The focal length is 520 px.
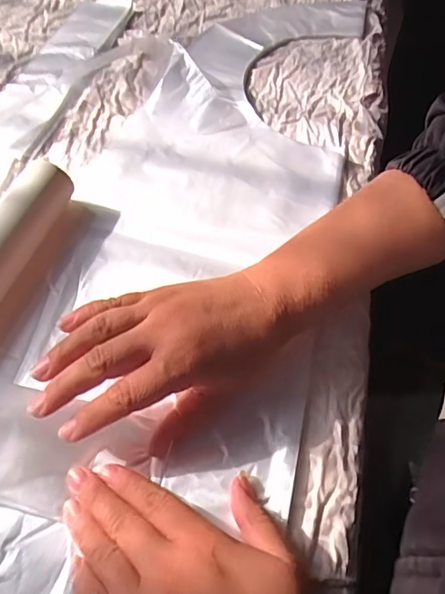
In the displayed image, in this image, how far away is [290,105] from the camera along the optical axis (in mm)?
473

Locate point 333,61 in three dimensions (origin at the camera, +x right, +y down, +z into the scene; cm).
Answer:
(11.5, -24.5, 51.4)

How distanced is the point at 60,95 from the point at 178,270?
22.7 centimetres

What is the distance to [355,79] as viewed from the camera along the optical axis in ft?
1.647

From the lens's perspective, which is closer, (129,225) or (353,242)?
(353,242)

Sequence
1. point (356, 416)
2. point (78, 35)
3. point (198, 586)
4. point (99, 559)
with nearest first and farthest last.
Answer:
point (198, 586) < point (99, 559) < point (356, 416) < point (78, 35)

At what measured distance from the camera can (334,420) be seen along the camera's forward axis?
0.323 metres

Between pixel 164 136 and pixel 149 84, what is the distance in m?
0.083

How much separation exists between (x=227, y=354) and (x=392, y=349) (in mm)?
298

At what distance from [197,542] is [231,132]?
32.6 centimetres

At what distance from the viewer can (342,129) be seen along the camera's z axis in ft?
1.514

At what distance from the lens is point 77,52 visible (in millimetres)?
509

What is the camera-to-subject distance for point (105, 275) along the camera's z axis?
0.378m

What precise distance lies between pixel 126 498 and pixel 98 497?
17 mm

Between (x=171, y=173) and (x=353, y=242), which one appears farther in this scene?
(x=171, y=173)

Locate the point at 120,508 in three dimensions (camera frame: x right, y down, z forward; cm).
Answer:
(-5.3, 10.8, 28.3)

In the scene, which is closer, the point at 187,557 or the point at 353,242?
the point at 187,557

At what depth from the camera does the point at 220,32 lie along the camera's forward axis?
20.73 inches

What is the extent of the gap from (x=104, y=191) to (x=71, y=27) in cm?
24.3

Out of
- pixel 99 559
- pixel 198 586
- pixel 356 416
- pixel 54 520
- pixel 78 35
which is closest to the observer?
pixel 198 586

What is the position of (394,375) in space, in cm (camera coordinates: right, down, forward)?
(17.2, 7.7, 52.6)

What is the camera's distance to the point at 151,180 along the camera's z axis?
42.5cm

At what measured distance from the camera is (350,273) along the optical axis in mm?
309
